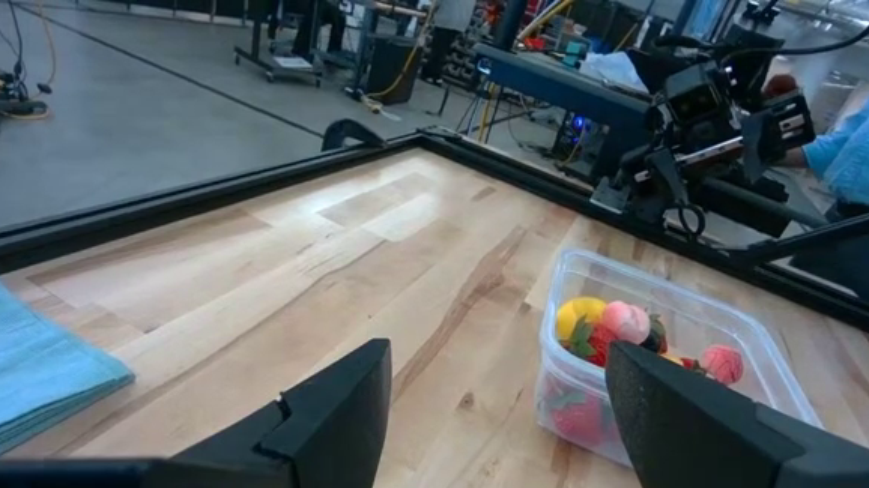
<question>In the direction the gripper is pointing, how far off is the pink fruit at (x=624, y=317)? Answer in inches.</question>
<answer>approx. 8.1 inches</answer>
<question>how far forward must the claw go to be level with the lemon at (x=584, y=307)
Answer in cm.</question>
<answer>approx. 23.2 centimeters</answer>
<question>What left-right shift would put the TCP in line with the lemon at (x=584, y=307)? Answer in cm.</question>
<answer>right by 8.2 centimeters</answer>
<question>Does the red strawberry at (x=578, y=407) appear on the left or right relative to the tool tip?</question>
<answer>right</answer>
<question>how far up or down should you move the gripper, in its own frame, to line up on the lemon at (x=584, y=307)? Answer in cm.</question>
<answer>down by 8.8 centimeters</answer>
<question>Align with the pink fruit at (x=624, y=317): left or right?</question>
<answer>right</answer>
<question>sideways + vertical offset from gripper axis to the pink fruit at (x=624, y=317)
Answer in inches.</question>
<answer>right by 4.1 inches, down by 3.3 inches</answer>
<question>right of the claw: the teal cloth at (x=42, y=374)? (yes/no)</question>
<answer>no</answer>
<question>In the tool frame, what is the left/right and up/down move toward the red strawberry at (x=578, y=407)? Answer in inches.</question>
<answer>right by 2.5 inches, down by 4.7 inches</answer>
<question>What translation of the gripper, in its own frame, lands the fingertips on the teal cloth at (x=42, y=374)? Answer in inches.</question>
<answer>left by 8.6 inches, down by 2.9 inches, forward by 4.5 inches</answer>
